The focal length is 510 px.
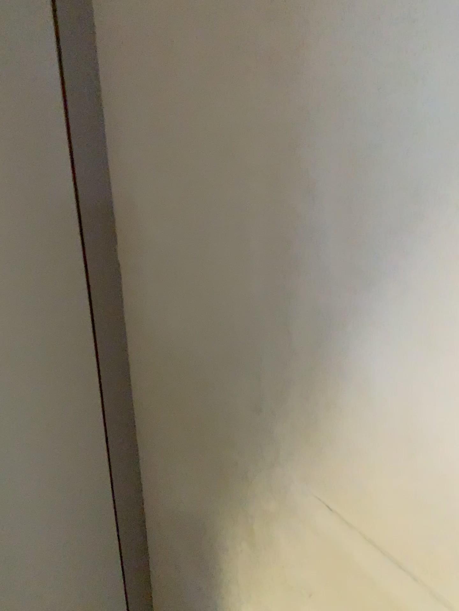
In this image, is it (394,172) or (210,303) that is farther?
(210,303)

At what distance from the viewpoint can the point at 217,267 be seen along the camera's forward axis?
0.49 m

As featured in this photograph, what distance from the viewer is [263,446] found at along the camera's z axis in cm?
48

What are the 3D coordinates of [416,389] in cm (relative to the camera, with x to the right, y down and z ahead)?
(11, 5, 31)

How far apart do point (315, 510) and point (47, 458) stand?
0.46m

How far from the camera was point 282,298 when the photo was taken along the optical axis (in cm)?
41

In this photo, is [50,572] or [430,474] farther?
[50,572]

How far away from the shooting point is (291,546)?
47 centimetres

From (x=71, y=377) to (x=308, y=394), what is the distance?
1.43 ft

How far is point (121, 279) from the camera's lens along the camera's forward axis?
72cm

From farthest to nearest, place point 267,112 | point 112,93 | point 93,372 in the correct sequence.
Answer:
point 93,372 → point 112,93 → point 267,112

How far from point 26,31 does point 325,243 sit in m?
0.46

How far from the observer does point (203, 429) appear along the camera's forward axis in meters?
0.59

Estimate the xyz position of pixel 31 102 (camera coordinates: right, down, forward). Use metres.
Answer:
(-0.23, -0.23, 0.60)

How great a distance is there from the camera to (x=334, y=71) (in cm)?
31

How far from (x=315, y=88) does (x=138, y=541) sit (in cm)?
82

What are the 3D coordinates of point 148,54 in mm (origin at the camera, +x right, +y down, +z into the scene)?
(-82, -250, 521)

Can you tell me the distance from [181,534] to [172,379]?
25 cm

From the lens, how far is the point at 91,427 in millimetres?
773

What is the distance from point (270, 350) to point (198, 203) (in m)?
0.16

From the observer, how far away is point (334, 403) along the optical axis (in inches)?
14.9

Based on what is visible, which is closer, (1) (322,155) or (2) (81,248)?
(1) (322,155)

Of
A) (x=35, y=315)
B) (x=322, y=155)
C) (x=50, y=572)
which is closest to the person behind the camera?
(x=322, y=155)
